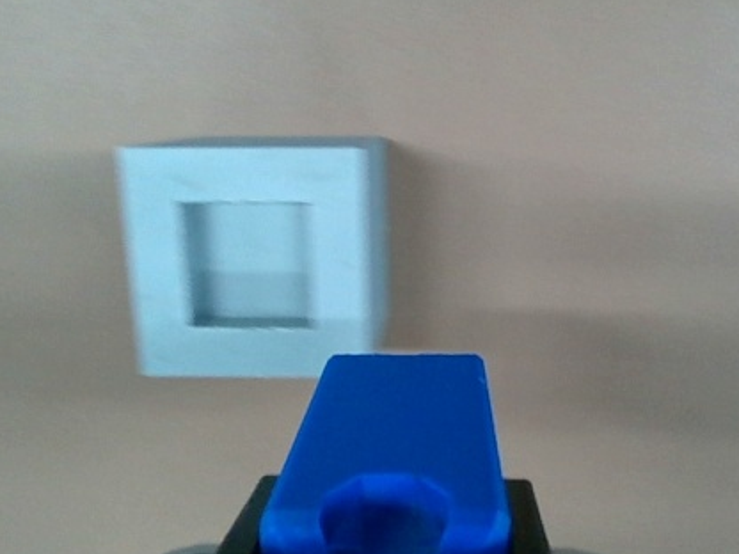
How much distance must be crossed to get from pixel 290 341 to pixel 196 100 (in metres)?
0.132

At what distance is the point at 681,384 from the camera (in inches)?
13.36

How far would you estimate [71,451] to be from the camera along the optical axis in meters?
0.386

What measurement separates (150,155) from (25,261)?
0.142 meters

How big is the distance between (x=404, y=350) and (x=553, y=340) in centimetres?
7.6

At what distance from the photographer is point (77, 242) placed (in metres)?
0.354

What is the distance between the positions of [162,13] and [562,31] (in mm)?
183

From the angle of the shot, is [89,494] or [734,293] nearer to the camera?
[734,293]

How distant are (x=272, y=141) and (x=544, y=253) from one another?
139mm

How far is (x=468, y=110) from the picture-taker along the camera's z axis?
0.316m

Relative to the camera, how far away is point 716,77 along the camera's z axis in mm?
299

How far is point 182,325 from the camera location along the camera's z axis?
0.899ft

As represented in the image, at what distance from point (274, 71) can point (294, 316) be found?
121 mm

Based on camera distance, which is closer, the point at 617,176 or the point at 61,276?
the point at 617,176

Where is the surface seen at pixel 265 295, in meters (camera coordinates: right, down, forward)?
(-0.040, 0.007, 0.275)

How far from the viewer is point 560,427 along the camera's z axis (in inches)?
13.87

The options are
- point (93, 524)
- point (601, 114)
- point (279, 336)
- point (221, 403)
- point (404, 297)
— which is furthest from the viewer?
point (93, 524)

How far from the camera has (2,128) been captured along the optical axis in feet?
1.127

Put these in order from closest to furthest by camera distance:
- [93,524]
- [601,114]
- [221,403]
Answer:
[601,114] < [221,403] < [93,524]

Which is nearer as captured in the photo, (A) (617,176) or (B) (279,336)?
(B) (279,336)

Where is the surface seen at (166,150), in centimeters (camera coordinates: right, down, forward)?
(-7.3, -4.6, 25.6)

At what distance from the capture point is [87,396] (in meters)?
0.376

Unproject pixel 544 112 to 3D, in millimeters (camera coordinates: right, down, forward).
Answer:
(82, -77, 313)
